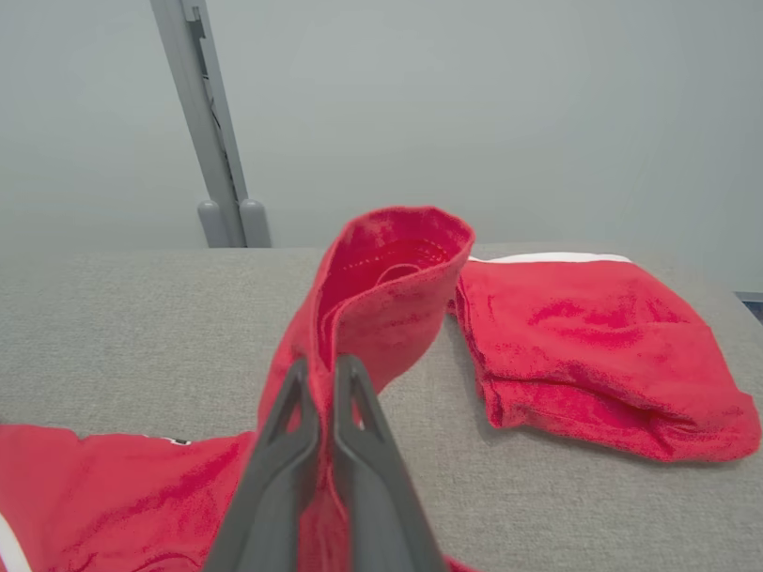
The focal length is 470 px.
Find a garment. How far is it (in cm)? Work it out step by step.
Position in the image: (600, 367)
Endpoints: (459, 321), (731, 376)
Size in pixels = sqrt((731 - 459)^2 + (376 - 321)^2) = 278 px
Real size ≈ 15.6 cm
Distance from the camera = focal length * real size / size in pixels = 470 * 15.6 / 278 = 26.4 cm
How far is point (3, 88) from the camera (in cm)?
66.0
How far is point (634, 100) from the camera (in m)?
0.578
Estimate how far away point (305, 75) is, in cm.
60.9
